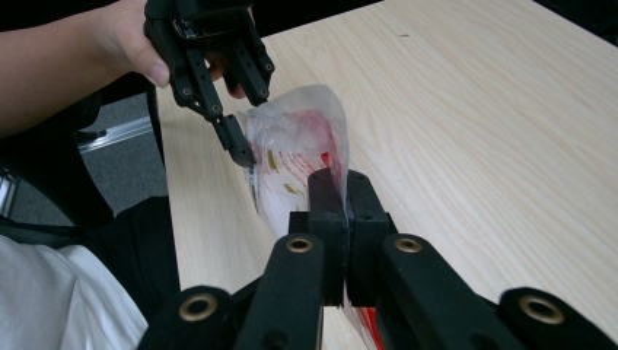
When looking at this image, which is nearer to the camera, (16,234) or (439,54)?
(16,234)

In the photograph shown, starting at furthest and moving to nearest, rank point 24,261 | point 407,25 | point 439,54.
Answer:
point 407,25 > point 439,54 > point 24,261

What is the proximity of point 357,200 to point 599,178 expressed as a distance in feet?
1.151

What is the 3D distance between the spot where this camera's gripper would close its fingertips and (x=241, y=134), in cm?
13.4

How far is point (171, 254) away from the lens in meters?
0.383

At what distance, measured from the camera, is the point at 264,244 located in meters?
0.308

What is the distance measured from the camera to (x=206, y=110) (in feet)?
0.732

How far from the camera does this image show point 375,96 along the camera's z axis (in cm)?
40.9

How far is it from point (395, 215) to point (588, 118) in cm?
25.2

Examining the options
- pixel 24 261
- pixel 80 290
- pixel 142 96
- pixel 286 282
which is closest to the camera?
pixel 286 282

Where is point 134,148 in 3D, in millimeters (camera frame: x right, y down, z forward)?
(-685, -105, 1244)

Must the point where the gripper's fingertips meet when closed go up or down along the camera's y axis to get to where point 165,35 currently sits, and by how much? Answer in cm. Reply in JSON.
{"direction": "up", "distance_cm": 10.0}

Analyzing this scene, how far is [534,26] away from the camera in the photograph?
17.91 inches

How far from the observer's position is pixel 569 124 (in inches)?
13.78

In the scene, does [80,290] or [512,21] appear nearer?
[80,290]

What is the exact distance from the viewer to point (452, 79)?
1.349 ft

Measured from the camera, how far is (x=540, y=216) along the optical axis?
294 mm

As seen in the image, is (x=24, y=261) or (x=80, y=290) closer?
(x=24, y=261)

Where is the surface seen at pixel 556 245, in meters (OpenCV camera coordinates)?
(0.218, 0.063, 0.277)

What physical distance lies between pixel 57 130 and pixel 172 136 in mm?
124

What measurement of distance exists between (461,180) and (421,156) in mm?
47

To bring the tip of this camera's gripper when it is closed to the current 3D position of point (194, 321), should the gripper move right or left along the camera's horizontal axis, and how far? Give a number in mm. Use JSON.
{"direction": "left", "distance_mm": 28}

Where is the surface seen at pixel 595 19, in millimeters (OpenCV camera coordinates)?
(1108, -599, 1221)

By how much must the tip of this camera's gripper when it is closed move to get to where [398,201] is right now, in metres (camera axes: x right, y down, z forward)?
(0.082, 0.021, 0.206)

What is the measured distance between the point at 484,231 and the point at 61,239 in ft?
1.579

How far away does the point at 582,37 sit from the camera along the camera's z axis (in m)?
0.430

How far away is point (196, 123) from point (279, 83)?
12.5 centimetres
